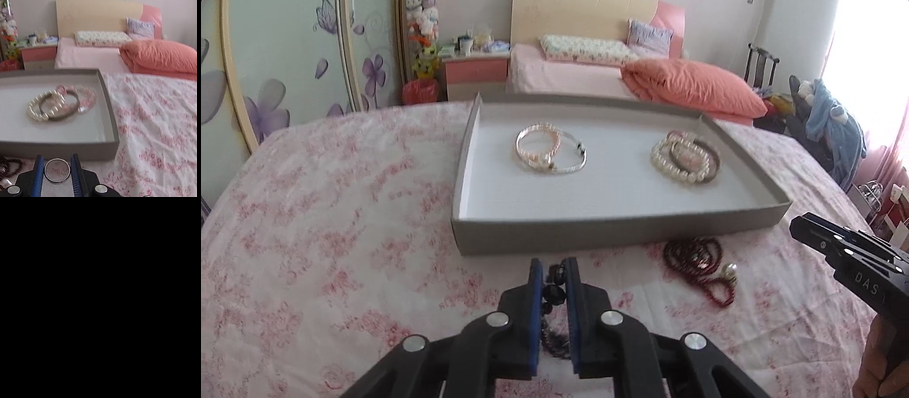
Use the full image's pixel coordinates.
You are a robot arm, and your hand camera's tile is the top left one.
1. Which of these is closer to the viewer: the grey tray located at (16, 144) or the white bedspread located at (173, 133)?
The grey tray
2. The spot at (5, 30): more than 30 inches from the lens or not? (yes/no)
Yes
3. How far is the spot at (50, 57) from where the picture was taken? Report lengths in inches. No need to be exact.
72 inches
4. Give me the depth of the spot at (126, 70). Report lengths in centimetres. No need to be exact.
123 centimetres
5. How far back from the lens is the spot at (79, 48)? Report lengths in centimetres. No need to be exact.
161 centimetres
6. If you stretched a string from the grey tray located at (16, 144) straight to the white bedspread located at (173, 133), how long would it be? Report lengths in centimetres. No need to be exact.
23 centimetres
